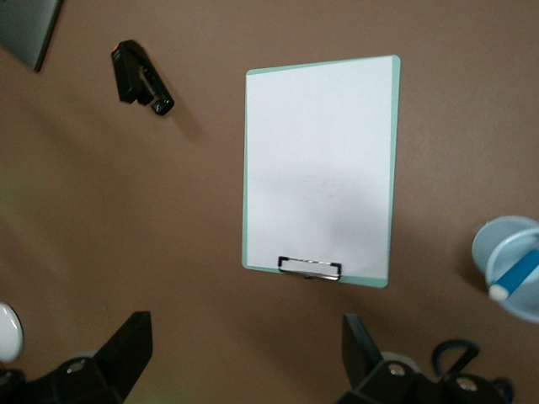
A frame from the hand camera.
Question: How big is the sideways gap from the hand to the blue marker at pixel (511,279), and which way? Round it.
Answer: Right: 0.24 m.

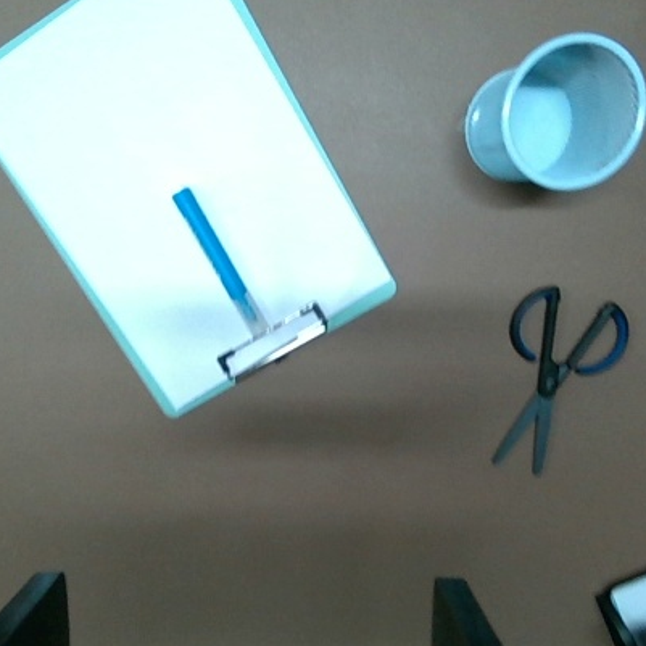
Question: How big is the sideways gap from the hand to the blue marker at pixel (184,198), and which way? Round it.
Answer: Left: 0.07 m.

